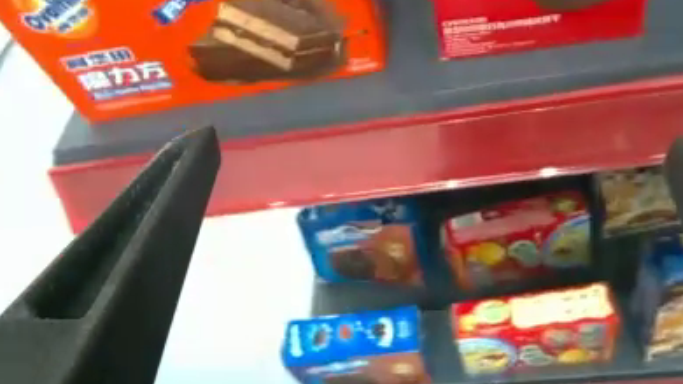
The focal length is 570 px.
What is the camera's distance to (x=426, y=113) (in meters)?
0.27

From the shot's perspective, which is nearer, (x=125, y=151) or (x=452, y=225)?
(x=125, y=151)

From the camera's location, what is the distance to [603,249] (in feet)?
2.06

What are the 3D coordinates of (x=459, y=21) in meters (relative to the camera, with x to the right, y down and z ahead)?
(0.056, -0.080, 0.265)

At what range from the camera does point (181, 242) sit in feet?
0.37

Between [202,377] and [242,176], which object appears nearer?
[242,176]

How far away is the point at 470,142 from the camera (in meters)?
0.27

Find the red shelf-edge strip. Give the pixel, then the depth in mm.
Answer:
[538, 125], 260 mm

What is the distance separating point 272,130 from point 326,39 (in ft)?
0.17

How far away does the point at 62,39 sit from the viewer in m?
0.29

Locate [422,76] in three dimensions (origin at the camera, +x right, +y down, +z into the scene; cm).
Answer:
(4.2, -5.8, 28.5)

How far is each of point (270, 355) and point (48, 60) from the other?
3.725 ft

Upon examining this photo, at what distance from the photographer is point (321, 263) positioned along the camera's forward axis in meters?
0.71

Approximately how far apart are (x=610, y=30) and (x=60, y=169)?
0.30m

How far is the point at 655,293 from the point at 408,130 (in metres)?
0.35

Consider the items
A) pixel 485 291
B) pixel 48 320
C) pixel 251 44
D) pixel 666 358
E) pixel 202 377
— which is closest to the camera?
pixel 48 320

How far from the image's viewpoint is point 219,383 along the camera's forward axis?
51.96 inches

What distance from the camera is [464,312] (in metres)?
0.58
